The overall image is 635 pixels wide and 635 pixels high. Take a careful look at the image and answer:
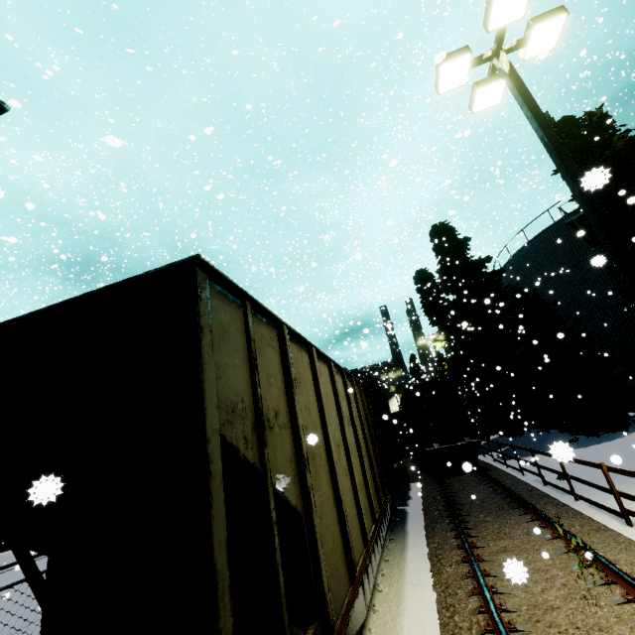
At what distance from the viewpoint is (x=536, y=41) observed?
21.3 ft

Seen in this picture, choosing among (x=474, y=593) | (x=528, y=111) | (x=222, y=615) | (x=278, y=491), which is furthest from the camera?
(x=528, y=111)

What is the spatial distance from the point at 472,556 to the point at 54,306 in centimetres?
843

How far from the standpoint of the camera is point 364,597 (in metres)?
4.38

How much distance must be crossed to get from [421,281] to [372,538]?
88.9 ft

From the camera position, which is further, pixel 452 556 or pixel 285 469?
pixel 452 556

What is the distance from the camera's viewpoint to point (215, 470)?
5.94 ft

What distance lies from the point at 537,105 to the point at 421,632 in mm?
9315

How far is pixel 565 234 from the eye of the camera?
20.3 meters

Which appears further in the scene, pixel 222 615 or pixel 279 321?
pixel 279 321

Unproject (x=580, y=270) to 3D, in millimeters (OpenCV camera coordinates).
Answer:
(16270, -2911, 19609)

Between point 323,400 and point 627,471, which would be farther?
point 627,471

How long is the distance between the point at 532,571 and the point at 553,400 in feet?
46.4

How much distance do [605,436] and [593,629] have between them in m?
14.7

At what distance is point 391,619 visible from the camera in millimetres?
5375

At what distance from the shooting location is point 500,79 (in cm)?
711

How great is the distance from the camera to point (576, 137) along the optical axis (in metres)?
13.1

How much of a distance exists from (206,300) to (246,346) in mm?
603

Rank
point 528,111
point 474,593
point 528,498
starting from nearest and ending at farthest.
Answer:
point 474,593 → point 528,111 → point 528,498

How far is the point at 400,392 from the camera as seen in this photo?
64.2m

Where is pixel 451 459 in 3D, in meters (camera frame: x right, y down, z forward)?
(7.44, 7.88, 17.56)

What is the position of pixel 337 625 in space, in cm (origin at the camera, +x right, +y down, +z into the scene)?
(19, 280, 289)

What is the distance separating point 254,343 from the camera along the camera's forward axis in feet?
8.99
